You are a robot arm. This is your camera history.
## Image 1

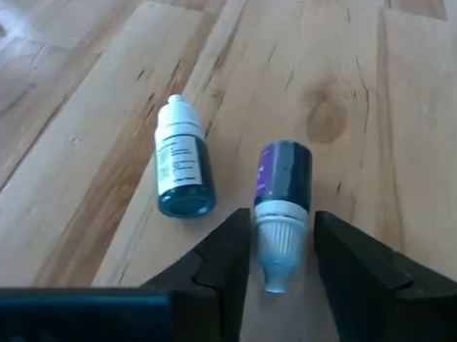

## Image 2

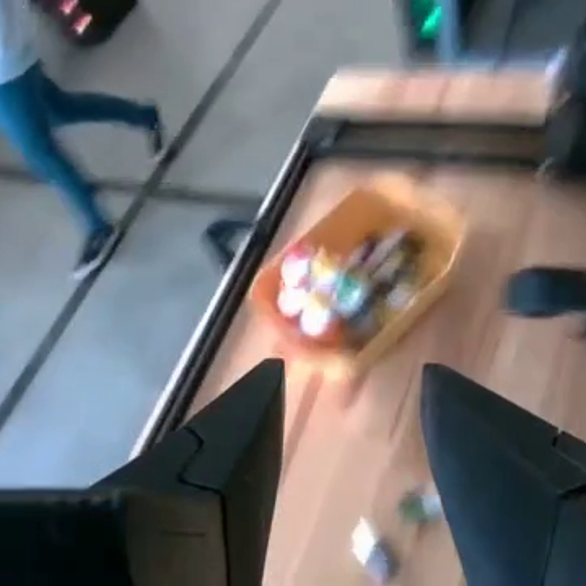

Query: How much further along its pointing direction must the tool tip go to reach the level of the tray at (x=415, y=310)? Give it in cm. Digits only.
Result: 39.6
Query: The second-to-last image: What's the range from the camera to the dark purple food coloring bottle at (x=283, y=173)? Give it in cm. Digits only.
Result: 10.3
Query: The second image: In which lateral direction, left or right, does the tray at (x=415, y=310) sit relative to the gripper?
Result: right
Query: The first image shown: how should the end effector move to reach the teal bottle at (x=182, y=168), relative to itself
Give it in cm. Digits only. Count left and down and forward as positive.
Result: [3.5, -2.1, 0.2]
